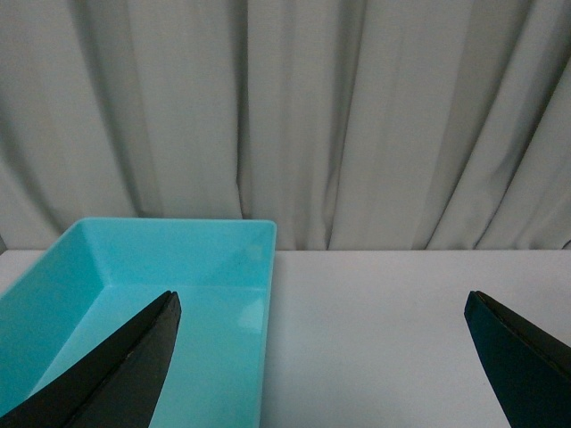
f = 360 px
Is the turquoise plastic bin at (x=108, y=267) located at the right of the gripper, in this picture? No.
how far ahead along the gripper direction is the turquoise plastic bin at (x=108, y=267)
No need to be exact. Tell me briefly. Approximately 291 millimeters.
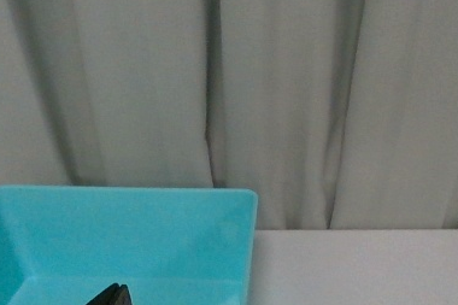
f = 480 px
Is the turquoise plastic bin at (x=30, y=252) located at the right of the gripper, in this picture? No.
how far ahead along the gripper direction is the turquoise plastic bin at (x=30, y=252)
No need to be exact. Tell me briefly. Approximately 290 millimeters.
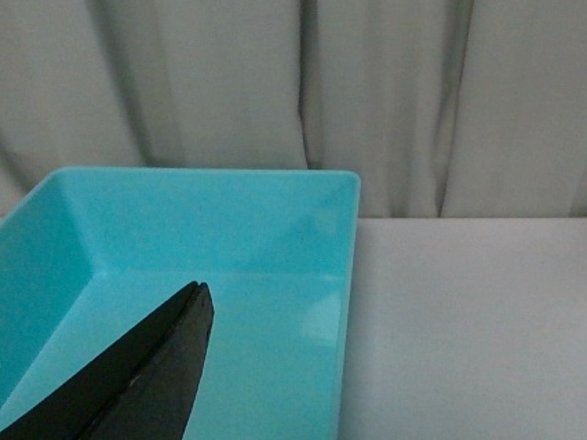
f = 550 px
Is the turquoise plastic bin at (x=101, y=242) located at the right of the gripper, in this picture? No.
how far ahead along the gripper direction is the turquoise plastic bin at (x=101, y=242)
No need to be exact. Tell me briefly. Approximately 291 millimeters.
